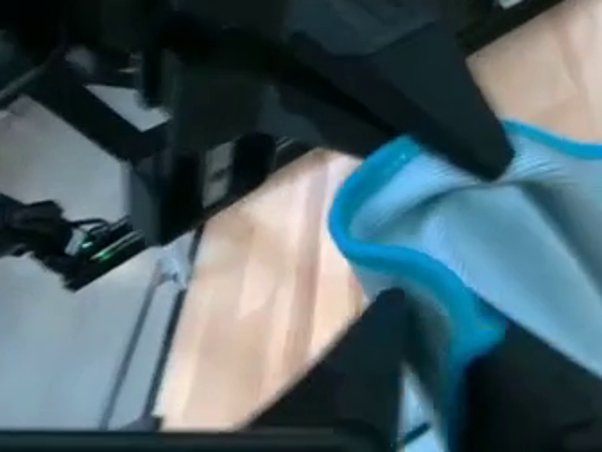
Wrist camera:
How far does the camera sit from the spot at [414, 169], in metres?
Approx. 0.118 m.

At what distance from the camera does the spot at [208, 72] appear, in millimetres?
Approx. 137 mm.

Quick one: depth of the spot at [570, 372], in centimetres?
Approx. 6.8 cm.

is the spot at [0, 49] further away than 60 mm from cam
Yes.

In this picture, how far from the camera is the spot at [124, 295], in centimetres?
Approx. 296.2 cm.

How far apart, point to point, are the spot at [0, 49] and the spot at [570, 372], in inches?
Approx. 5.3 in.

